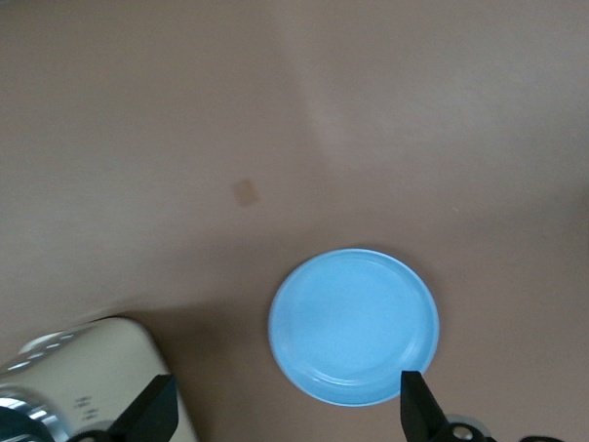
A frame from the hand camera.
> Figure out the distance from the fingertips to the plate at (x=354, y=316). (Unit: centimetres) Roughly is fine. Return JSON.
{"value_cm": 30}
